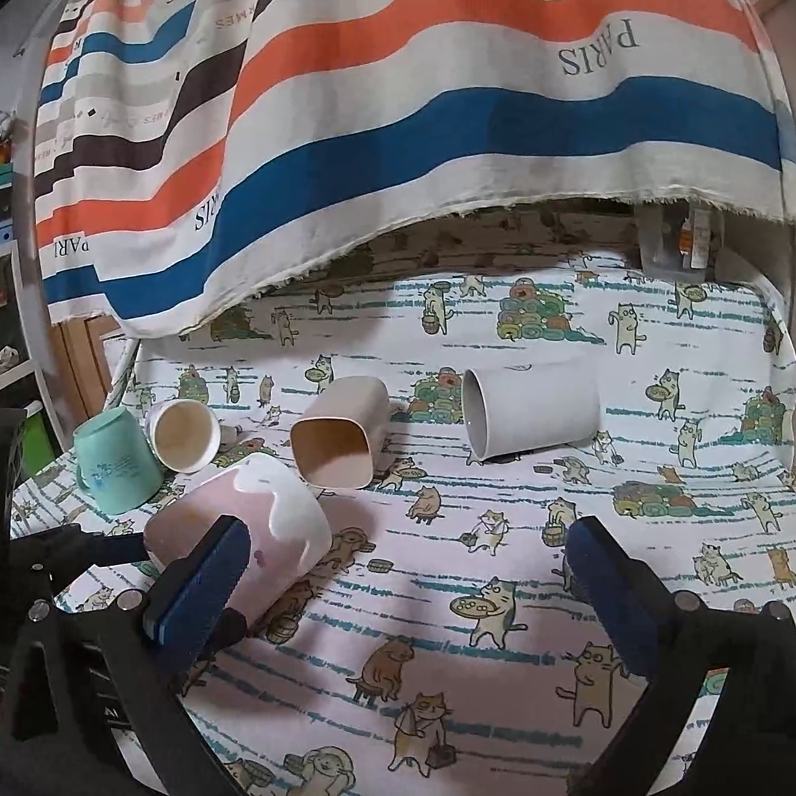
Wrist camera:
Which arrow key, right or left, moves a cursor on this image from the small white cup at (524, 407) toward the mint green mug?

left

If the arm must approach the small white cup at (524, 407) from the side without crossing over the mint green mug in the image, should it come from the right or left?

right

